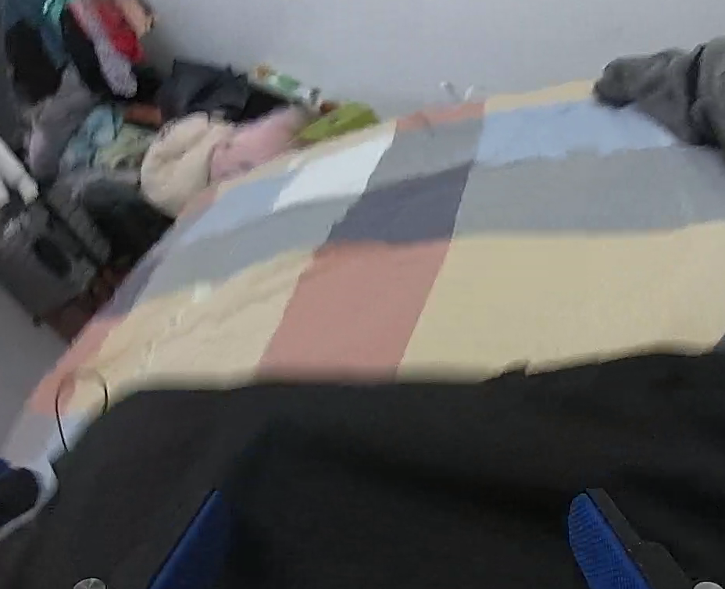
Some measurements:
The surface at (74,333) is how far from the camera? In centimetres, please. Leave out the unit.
186.5
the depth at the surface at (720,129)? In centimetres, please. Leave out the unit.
34.8
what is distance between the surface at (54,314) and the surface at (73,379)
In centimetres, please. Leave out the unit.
138.1
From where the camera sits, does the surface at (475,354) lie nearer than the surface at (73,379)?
Yes.
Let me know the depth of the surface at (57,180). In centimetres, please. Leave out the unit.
167.3
